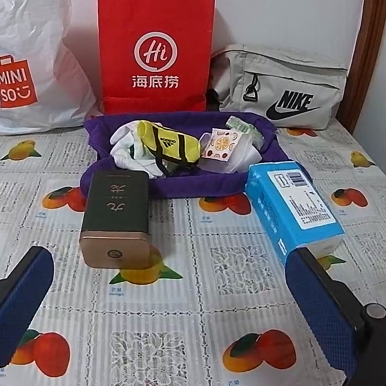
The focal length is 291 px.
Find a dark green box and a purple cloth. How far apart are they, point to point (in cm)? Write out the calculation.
Dark green box: pixel (117, 218), depth ≈ 33.2 cm
Purple cloth: pixel (188, 182), depth ≈ 43.5 cm
Gap in the image plane ≈ 9.6 cm
Depth gap = 43.5 - 33.2 = 10.3 cm
Total distance = √(gap in the image plane² + depth gap²) = √(9.6² + 10.3²) = 14.1 cm
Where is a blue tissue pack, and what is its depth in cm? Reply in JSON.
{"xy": [293, 209], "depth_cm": 36.4}
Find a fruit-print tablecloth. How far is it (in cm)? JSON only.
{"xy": [155, 312], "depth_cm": 30.2}
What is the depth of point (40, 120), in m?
0.536
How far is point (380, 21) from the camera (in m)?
0.589
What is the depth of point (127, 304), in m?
0.307
